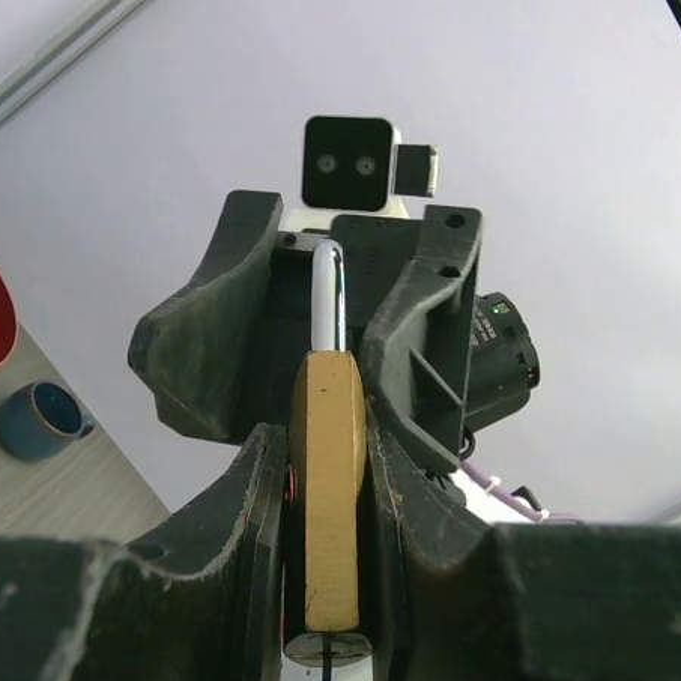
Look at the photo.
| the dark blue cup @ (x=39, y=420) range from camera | 25 inches |
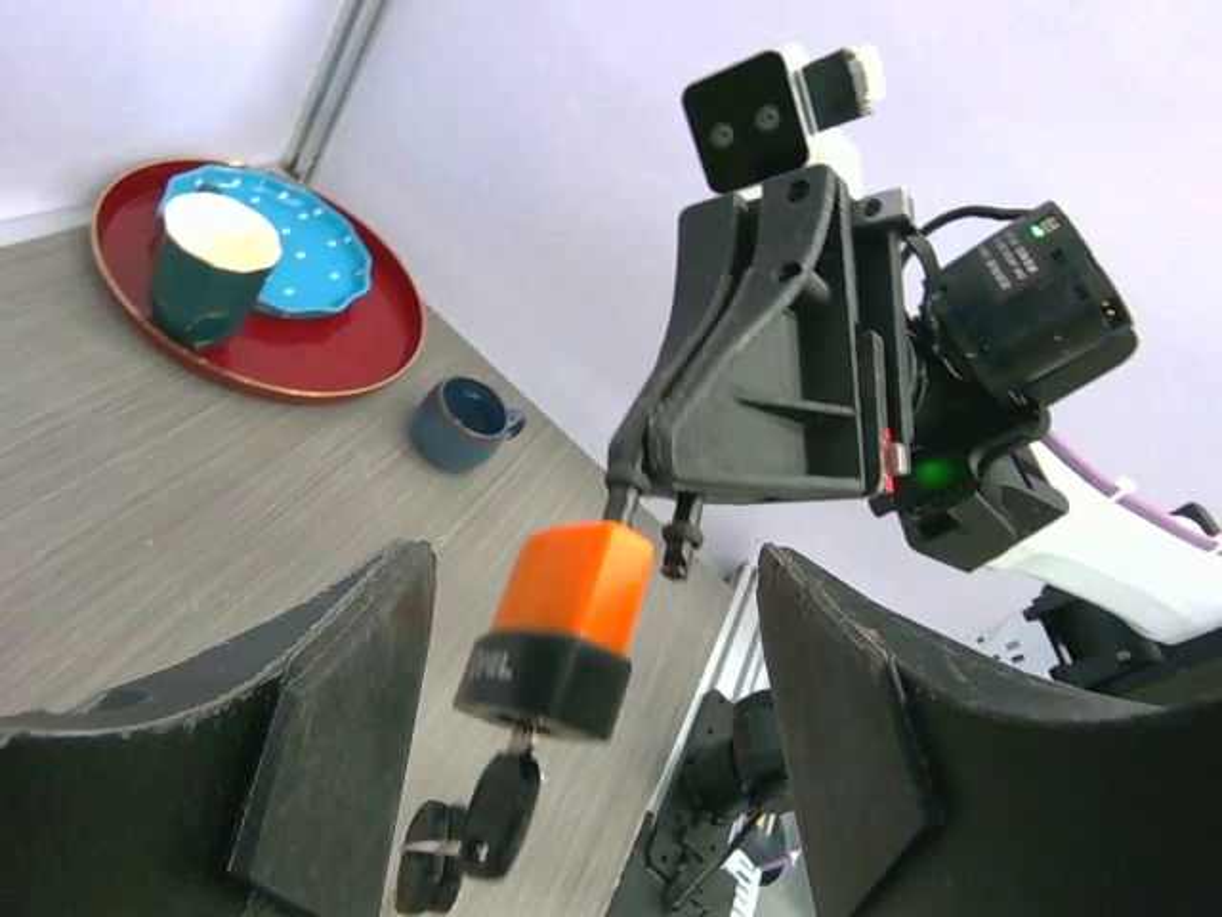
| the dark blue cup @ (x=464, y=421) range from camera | 30 inches |
